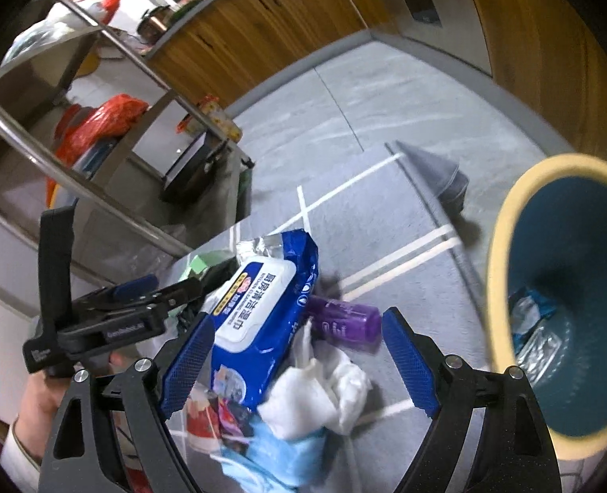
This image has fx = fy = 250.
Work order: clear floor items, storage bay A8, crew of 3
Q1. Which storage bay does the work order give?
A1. Bay A8

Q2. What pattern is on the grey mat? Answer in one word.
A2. Striped

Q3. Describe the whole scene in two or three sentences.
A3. The view looks down past a black gripper with blue pads at a grey mat holding a blue pack, a purple bottle and crumpled tissue. A metal shelf rack with bags and a pan stands on the left, and an open bin with a yellowish rim is on the right. Wooden cabinets and a pale tiled floor are in the background.

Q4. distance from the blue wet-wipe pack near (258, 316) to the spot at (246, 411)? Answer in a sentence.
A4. The blue wet-wipe pack near (258, 316) and the spot at (246, 411) sit about 104 mm from each other.

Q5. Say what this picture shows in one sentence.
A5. A gripper is held over a pile of items on a grey mat, including a blue wipes pack, a purple bottle and crumpled white tissue.

